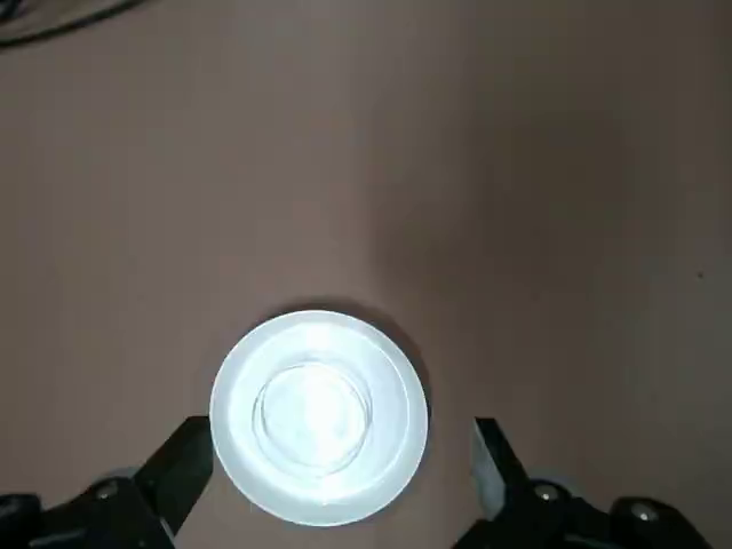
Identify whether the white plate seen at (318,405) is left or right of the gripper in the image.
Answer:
left
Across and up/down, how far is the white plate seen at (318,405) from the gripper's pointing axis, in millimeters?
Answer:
left: 39 millimeters / down: 88 millimeters
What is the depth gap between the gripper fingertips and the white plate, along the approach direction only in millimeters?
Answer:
about 223 millimeters
